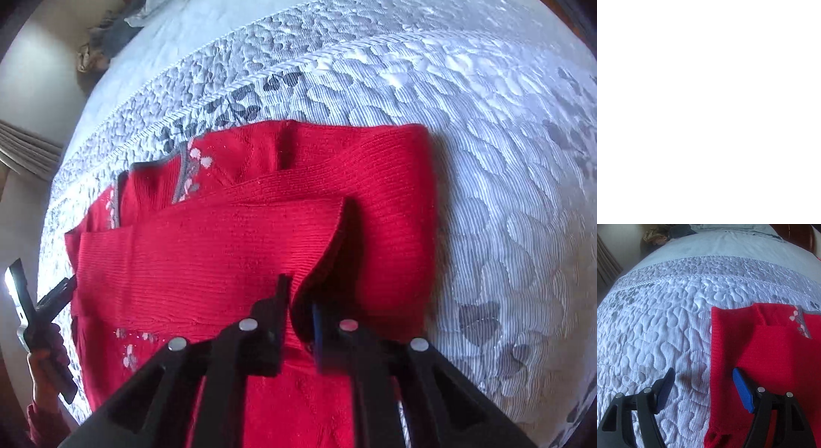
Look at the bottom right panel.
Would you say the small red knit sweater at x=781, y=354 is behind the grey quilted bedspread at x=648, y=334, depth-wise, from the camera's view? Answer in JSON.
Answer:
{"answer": false}
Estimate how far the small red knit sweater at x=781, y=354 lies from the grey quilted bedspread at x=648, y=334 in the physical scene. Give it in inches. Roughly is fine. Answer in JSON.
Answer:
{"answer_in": 8}
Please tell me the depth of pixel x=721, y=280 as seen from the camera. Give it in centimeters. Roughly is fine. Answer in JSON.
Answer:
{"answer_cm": 20}
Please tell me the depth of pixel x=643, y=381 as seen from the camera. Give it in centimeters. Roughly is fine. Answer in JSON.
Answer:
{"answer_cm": 11}
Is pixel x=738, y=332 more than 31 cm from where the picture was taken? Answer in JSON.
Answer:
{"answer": false}
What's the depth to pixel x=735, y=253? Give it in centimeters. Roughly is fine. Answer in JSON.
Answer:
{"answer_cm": 30}
